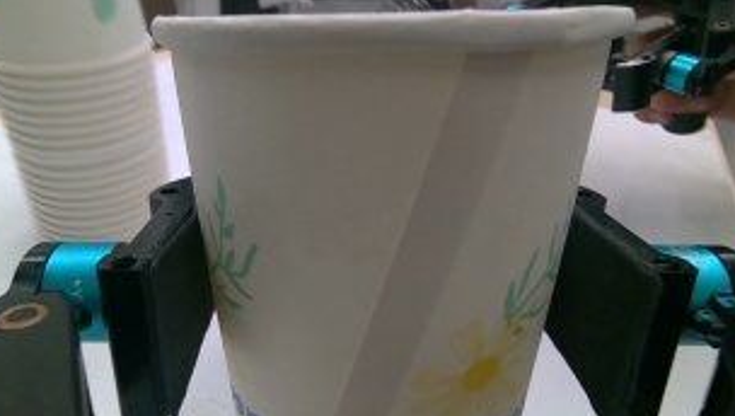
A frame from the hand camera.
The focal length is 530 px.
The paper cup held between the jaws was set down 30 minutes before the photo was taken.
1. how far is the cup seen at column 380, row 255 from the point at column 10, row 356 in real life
About 4.4 cm
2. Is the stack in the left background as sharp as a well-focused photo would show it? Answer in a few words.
No, it's somewhat blurry.
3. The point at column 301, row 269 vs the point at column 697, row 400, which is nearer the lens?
The point at column 301, row 269
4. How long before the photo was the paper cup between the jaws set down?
It was set down 30 minutes before the photo was taken.
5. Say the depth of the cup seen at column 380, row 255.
About 6.7 cm
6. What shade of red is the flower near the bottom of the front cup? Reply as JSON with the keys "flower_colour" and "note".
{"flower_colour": "yellow", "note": "The flower is not red."}
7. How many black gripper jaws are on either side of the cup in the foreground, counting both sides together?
There are two black gripper jaws, one on each side of the cup.
